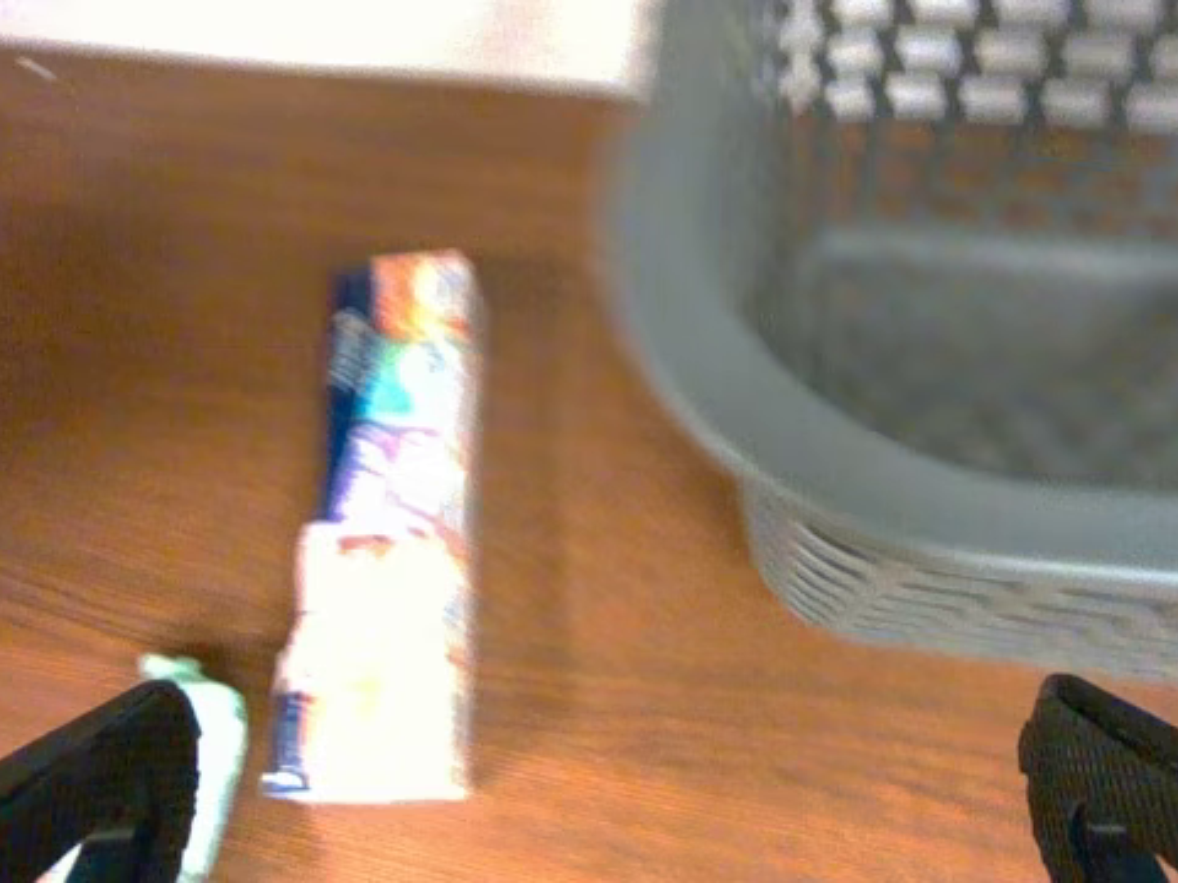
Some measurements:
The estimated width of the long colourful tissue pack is seventy-five millimetres.
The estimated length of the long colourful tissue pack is two hundred sixty-six millimetres.
